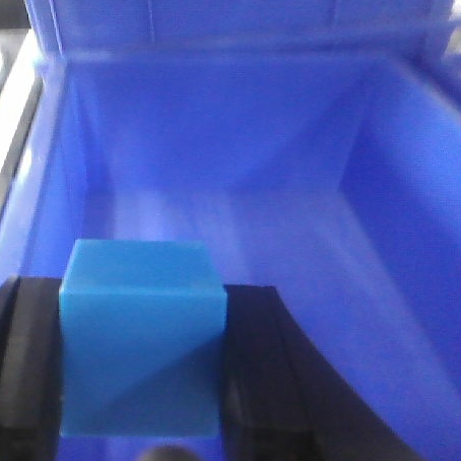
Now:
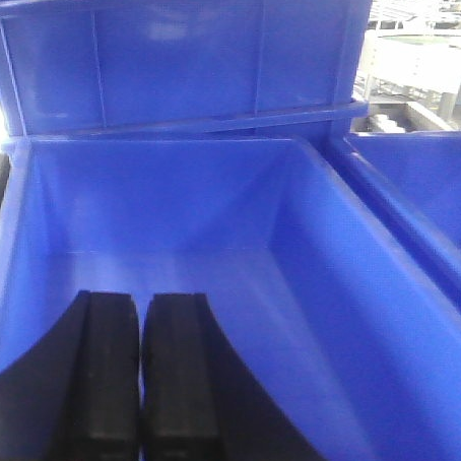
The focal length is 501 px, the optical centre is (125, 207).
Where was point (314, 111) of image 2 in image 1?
[408, 21]
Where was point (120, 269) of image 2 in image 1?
[166, 209]
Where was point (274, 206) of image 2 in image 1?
[350, 139]
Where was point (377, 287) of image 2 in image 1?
out of view
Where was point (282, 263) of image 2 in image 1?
[357, 206]
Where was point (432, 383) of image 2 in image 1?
out of view
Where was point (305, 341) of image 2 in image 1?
[384, 295]
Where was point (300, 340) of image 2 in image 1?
[378, 293]
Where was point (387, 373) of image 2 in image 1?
out of view
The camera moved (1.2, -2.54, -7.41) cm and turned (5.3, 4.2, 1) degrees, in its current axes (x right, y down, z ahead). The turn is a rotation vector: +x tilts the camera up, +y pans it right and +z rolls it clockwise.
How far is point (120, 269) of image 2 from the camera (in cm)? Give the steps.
In image 1: (166, 209)
Lens distortion: small
Corrected for the turn = (166, 209) rotated by (-5.3, -4.2, -1) degrees = (130, 255)
Shift in y = 255 - 269 = -14 px
Pixels from centre = 255 - 207 = 48 px
Depth = (focal length * move down - pixels from centre * move ahead) / shift = (501 * (-2.54) - 48 * (-7.41)) / (-14) = (-1272.54 - (-355.68)) / (-14) = -916.86 / (-14) = 65.5 cm
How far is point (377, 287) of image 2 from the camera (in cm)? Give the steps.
In image 1: out of view, so can't triangulate
Estimated depth ~ 43.9 cm
